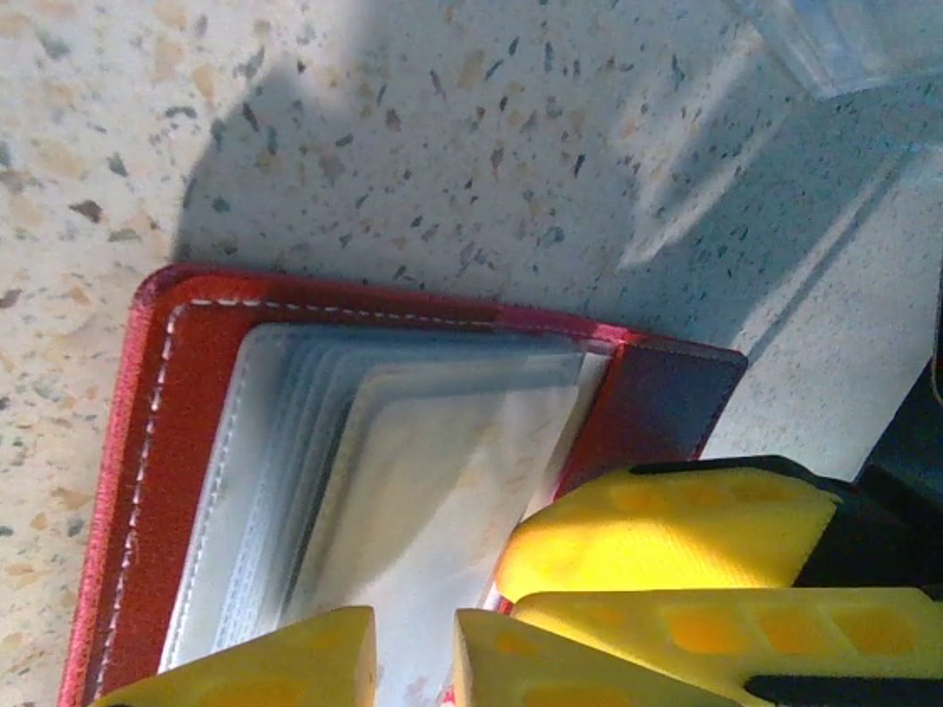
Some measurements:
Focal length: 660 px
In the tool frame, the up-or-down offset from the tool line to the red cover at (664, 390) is 0.3 cm up.
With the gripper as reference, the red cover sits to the right.
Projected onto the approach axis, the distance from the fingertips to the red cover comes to 7.6 cm.
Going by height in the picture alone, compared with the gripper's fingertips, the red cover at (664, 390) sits higher.
